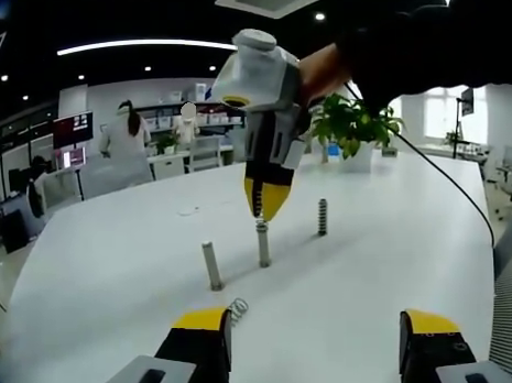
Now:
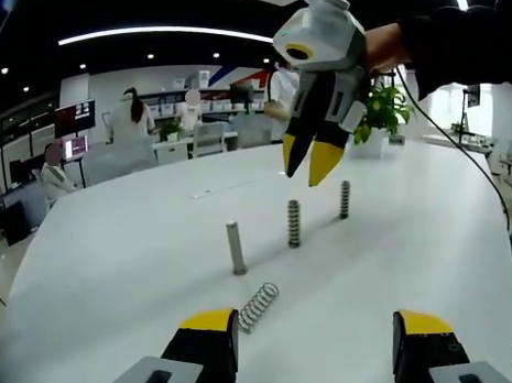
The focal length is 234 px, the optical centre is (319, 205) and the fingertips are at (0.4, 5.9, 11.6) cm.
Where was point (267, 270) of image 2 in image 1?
[243, 285]
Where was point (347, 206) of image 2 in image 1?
[325, 223]
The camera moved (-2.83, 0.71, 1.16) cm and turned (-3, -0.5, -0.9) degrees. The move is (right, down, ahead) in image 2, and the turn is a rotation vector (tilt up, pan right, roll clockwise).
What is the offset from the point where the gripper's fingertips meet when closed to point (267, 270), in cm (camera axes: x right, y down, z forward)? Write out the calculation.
Match in image 1: (243, 285)
Lens distortion: too large to triangulate
Depth ≈ 23.9 cm
Right of the camera ≈ -5.6 cm
Down from the camera ≈ 6.9 cm
From the fingertips = (right, down, depth) - fingertips = (-5.6, 6.9, 23.9) - (0.4, 5.9, 11.6) = (-6.0, 1.0, 12.3) cm
Is that point where the fingertips would close? no
